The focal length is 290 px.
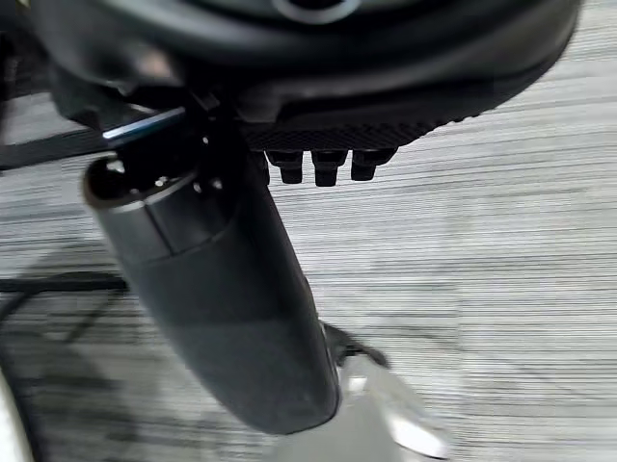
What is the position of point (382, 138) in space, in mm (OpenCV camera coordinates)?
(19, -26, 73)

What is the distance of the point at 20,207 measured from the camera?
32.89 inches

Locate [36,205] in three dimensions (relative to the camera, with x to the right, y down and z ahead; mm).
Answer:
(-773, -100, 826)

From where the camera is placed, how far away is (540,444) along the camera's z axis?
51.5 centimetres

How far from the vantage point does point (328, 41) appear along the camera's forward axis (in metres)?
0.044

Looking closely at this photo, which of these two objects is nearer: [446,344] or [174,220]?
[174,220]

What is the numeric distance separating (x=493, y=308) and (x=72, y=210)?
41.39 inches

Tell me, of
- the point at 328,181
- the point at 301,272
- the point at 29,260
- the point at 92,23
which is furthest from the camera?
the point at 29,260

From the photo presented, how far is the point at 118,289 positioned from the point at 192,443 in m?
0.404

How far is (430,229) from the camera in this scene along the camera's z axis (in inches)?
23.55

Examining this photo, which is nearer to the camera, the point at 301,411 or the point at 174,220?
the point at 174,220

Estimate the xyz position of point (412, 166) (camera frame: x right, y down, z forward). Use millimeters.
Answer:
(225, -160, 623)

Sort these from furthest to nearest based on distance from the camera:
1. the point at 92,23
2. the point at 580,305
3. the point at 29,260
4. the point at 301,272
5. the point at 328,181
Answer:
the point at 29,260
the point at 580,305
the point at 328,181
the point at 301,272
the point at 92,23

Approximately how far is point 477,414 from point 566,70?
2.301 feet

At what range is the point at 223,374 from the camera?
0.068 metres

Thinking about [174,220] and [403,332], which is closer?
[174,220]

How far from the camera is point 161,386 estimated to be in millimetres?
669

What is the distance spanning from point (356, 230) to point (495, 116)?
1.209 feet

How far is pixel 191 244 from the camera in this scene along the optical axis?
0.166 ft

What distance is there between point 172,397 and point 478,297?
0.692m

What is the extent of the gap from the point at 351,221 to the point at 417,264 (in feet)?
0.533

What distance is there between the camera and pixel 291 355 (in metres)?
0.071

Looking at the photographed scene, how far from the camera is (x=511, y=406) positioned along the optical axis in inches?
20.91
